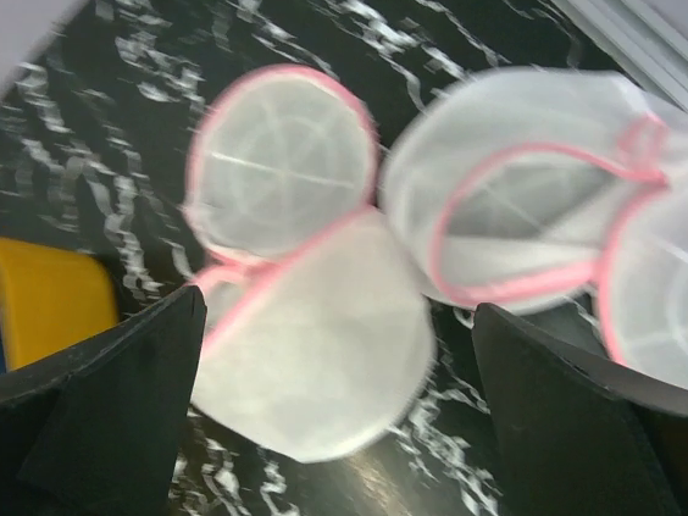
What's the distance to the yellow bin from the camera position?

about 36cm

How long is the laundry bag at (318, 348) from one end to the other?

about 30cm

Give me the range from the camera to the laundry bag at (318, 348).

about 31cm

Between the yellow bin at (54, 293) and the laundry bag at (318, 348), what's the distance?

about 21cm

